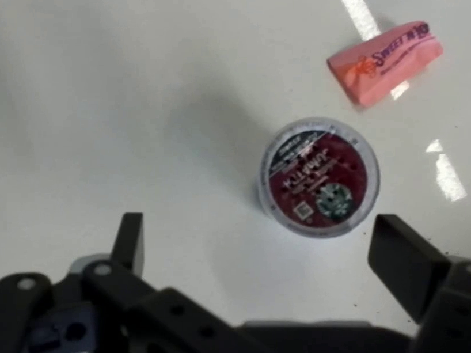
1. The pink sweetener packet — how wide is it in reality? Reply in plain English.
Around 2.8 cm, I'd say.
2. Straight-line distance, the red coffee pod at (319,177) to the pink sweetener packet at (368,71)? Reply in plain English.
approx 8.1 cm
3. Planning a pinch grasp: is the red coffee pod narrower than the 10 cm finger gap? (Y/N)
Y
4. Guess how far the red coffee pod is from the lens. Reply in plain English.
The camera is 17.8 cm from the red coffee pod.
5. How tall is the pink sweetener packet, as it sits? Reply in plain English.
I'd say 1.6 cm.
